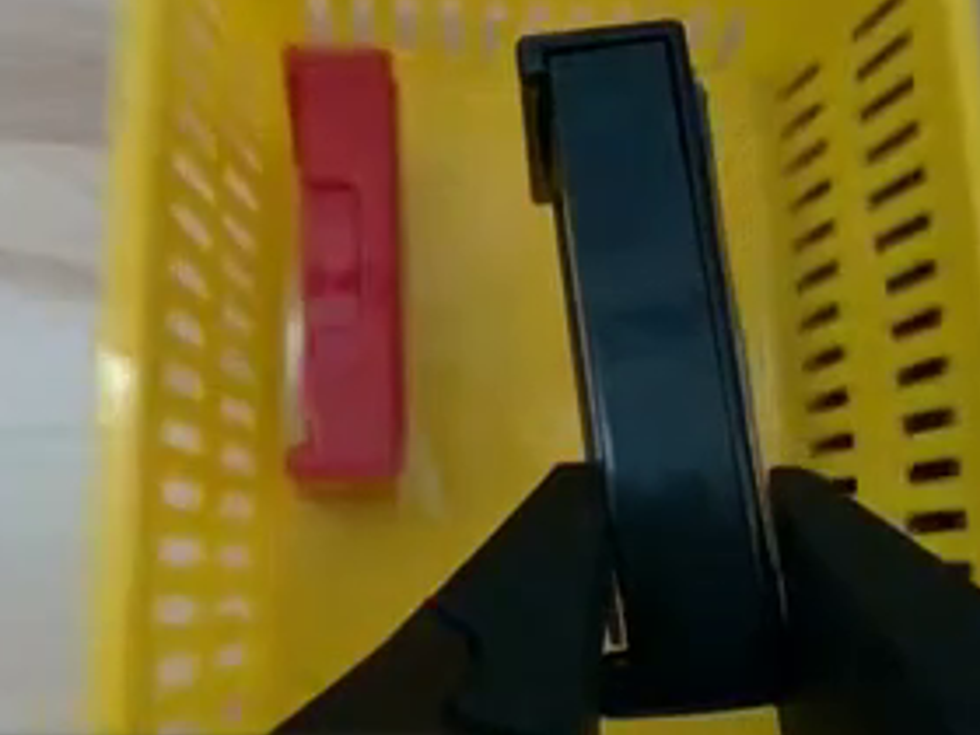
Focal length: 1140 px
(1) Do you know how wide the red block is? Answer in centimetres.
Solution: around 1.3 centimetres
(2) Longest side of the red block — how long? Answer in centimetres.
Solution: around 6.1 centimetres
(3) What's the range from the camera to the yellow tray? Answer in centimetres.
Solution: around 16.7 centimetres
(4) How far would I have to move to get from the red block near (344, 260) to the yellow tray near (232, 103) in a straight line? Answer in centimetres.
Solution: around 3.3 centimetres
